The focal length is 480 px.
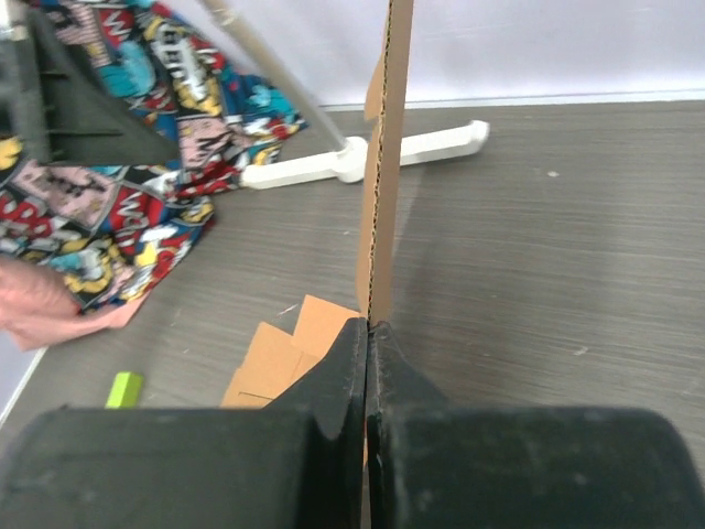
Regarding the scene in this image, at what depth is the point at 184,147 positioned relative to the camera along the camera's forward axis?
803 millimetres

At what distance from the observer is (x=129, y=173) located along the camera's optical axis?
0.762m

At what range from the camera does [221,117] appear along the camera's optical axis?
0.780m

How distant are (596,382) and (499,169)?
27.3 cm

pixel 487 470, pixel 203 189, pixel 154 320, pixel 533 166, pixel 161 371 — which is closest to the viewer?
pixel 487 470

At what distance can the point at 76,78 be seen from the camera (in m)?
0.336

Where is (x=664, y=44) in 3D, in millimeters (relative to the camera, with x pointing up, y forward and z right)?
(230, 480, 326)

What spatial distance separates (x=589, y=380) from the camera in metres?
0.421

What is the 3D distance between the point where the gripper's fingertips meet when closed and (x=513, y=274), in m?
0.388

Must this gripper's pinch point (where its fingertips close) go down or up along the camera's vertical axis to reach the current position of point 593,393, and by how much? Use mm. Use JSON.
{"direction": "down", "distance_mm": 96}

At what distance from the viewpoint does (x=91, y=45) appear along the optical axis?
696 mm

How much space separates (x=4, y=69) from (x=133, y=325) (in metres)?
0.442

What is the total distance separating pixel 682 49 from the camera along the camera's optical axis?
0.477m

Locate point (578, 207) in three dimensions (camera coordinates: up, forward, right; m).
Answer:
(0.061, 0.503, 0.245)

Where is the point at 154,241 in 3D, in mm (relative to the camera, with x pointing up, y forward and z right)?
(35, 761, -309)

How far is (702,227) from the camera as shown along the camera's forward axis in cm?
43.8

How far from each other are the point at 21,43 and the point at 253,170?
0.418 m

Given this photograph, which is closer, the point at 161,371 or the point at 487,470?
the point at 487,470

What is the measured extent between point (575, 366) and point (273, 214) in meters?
0.452

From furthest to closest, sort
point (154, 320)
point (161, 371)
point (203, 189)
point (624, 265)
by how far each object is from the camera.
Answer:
point (203, 189) → point (154, 320) → point (161, 371) → point (624, 265)

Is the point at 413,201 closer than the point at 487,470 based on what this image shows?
No

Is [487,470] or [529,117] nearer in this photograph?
[487,470]

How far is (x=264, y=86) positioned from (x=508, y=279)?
1.651 feet

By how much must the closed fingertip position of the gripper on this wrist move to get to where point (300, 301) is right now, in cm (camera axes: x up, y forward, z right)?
(-2.7, 45.8, -7.0)

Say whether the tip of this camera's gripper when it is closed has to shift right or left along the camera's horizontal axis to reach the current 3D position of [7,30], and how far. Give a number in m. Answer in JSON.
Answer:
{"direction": "left", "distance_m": 0.222}

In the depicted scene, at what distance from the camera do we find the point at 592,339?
43.6 centimetres

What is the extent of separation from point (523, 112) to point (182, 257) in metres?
0.531
